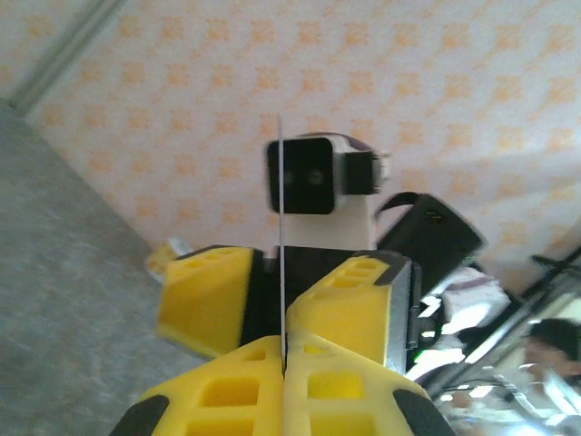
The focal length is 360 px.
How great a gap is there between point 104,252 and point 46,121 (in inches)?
15.58

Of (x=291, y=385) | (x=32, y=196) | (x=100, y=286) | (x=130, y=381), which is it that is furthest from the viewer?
(x=32, y=196)

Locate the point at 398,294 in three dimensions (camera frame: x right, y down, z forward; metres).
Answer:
(0.040, 0.027, 0.126)

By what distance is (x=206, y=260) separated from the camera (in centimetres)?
16.5

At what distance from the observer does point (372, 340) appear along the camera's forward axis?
0.112 m

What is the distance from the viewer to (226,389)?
0.072m

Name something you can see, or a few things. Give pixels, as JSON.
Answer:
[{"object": "card", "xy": [281, 236]}]

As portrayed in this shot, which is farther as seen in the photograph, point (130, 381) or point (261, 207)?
point (261, 207)

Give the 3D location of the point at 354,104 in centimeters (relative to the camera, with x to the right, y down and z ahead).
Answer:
(13.7, -22.9, 71.5)

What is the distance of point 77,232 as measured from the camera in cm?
55.7

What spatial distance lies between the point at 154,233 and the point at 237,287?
0.641m

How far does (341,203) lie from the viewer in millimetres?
193

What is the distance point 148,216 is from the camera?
0.759m

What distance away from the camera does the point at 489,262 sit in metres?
0.719

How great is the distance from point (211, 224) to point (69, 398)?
1.451 ft

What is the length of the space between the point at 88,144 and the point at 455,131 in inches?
30.01

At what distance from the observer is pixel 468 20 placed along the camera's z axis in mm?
686

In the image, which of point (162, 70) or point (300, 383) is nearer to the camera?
point (300, 383)
